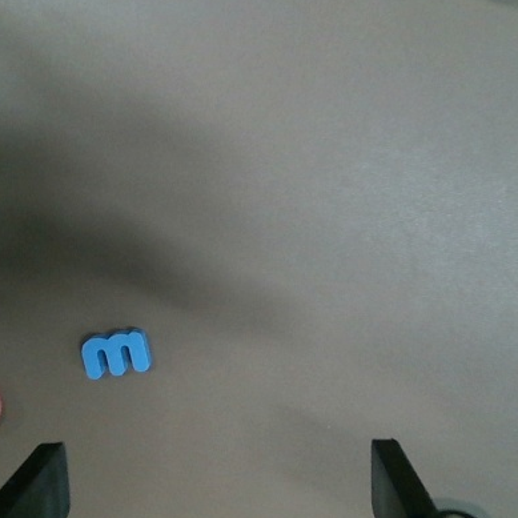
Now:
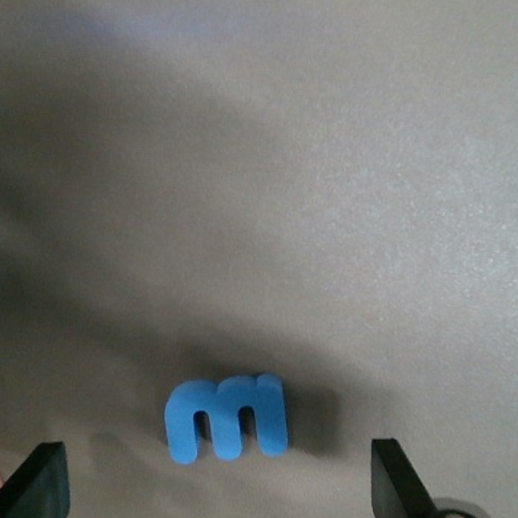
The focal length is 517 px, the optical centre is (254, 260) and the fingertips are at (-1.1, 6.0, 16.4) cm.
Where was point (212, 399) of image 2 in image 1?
[106, 343]
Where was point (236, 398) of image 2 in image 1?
[119, 342]
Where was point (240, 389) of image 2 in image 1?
[121, 337]
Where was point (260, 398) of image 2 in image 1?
[131, 341]
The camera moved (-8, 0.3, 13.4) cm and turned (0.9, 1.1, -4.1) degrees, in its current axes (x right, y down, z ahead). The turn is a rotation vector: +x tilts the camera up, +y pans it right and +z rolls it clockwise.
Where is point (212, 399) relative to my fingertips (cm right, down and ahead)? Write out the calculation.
Match in image 1: (106, 343)
Lens distortion: small
Corrected for the turn = (106, 343) rotated by (-0.9, -1.1, 4.1) degrees = (89, 341)
Shift in x = 89 - 212 = -123 px
Pixels from centre = 89 - 254 = -165 px
Depth = (focal length · move right - pixels from centre · move ahead) / shift = (517 · (-8) - (-165) · 13.4) / (-123) = (-4136 - (-2211)) / (-123) = -1925 / (-123) = 15.7 cm
Right of the camera = (x - centre x) · depth / focal length = (212 - 254) · 15.7 / 517 = -1.3 cm
Down from the camera = (y - centre y) · depth / focal length = (399 - 260) · 15.7 / 517 = 4.2 cm
Offset = (right, down, depth) - fingertips = (-1.3, 4.2, 15.7) - (-1.1, 6.0, 16.4) = (-0.2, -1.8, -0.7) cm
Would closing now pinch that exact spot? maybe
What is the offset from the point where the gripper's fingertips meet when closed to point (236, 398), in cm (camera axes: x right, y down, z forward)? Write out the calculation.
Match in image 1: (119, 342)
Lens distortion: small
Corrected for the turn = (119, 342) rotated by (-0.9, -1.1, 4.1) degrees = (102, 340)
Shift in x = 102 - 236 = -134 px
Pixels from centre = 102 - 254 = -152 px
Depth = (focal length · move right - pixels from centre · move ahead) / shift = (517 · (-8) - (-152) · 13.4) / (-134) = (-4136 - (-2036.8)) / (-134) = -2099.2 / (-134) = 15.7 cm
Right of the camera = (x - centre x) · depth / focal length = (236 - 254) · 15.7 / 517 = -0.5 cm
Down from the camera = (y - centre y) · depth / focal length = (398 - 260) · 15.7 / 517 = 4.2 cm
Offset = (right, down, depth) - fingertips = (-0.5, 4.2, 15.7) - (-1.1, 6.0, 16.4) = (0.6, -1.8, -0.7) cm
Would closing now pinch that exact spot? no
